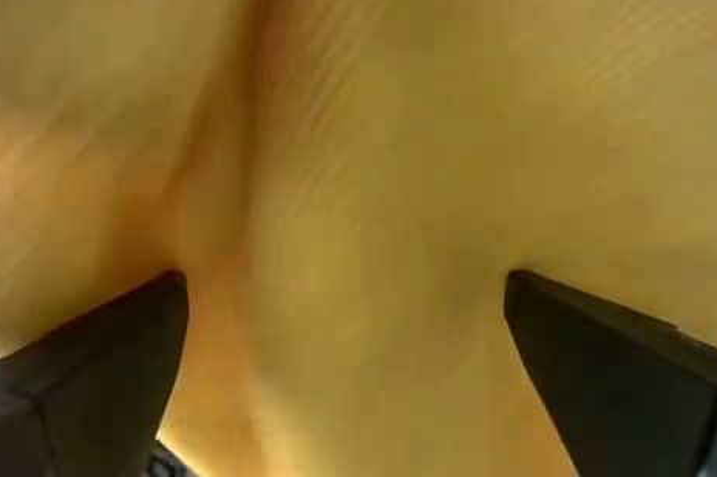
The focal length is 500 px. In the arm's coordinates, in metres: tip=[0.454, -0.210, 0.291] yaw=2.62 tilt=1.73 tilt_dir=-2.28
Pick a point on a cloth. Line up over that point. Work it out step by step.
Cloth: at (342, 153)
Going straight down, the gripper lands at: (454, 373)
Error right in the picture ≈ 0.019 m, after correcting for the viewing angle (in raw pixels, the point is left of the landing spot)
Error up in the picture ≈ -0.011 m, after correcting for the viewing angle (in raw pixels, the point is above the landing spot)
Picture right, in the arm's axes = (cos(yaw), sin(yaw)) = (cos(2.62), sin(2.62)) = (-0.867, 0.498)
Picture up, in the arm's axes = (-sin(yaw), cos(yaw)) = (-0.498, -0.867)
Move = error right × picture right + error up × picture up = 0.019 × (-0.867, 0.498) + (-0.011) × (-0.498, -0.867) = (-0.011, 0.019) m
Goal = tip + move = (0.454, -0.210) + (-0.011, 0.019) = (0.443, -0.191) m
Length of the move = √((-0.011)² + 0.019²) = 0.022 m
Lined up to begin with (within 0.02 m)? 0.022 ≥ 0.02, so no
